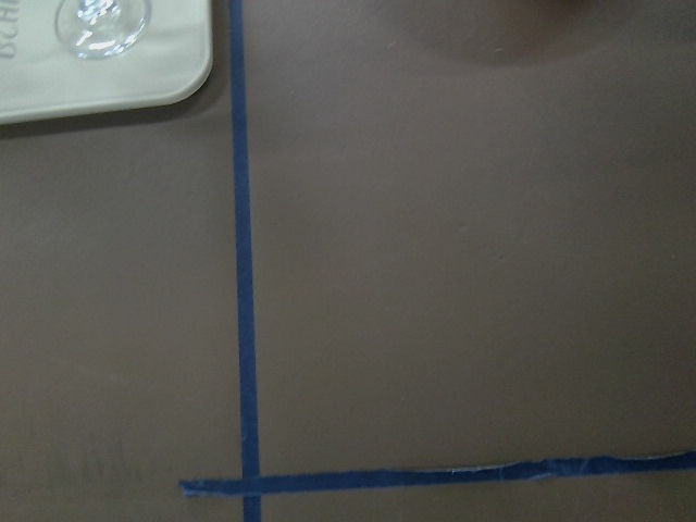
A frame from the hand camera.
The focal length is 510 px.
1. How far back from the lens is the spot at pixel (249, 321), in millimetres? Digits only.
305
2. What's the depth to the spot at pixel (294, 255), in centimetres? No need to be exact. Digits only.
31
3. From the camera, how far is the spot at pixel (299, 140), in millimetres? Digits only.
333
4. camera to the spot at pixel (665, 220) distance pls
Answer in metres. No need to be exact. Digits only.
0.30
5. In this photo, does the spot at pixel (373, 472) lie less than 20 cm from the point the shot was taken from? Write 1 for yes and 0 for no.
0
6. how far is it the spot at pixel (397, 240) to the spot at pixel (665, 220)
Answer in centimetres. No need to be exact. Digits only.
16
